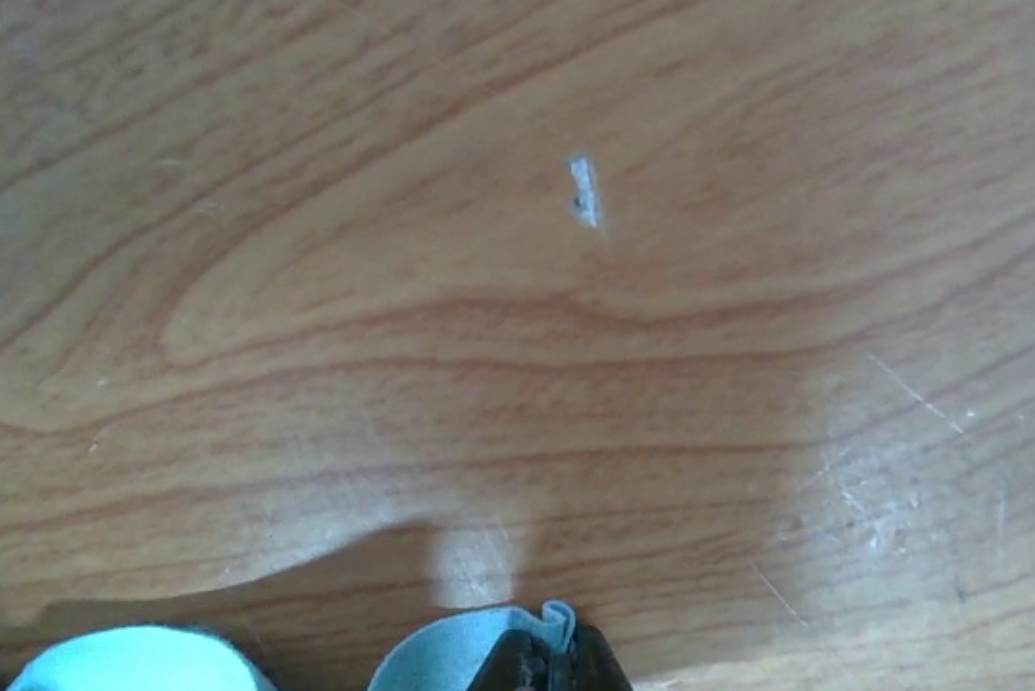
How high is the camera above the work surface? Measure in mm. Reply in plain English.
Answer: The camera is at 77 millimetres.
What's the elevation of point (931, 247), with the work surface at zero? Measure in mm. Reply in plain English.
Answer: Its height is 0 millimetres.
